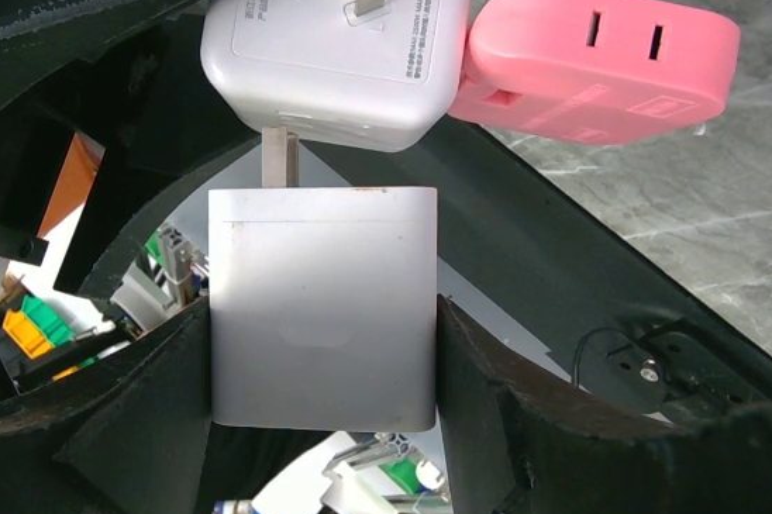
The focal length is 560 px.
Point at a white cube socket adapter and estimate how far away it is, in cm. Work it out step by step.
Position in the image: (324, 272)
Edges: (322, 189), (322, 428)
Span in the image = 428 - 189 = 239 px
Physical span: about 5.4 cm
Depth = focal length * physical span / span in the image = 560 * 5.4 / 239 = 12.7 cm
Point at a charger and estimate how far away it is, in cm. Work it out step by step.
Position in the image: (568, 61)
Edges: (468, 41), (727, 93)
Span in the image = sqrt((727 - 468)^2 + (93 - 41)^2) = 264 px
Physical span: about 5.3 cm
Depth = focal length * physical span / span in the image = 560 * 5.3 / 264 = 11.2 cm
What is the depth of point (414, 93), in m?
0.12
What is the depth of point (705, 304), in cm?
27.6
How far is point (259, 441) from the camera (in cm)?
103.8
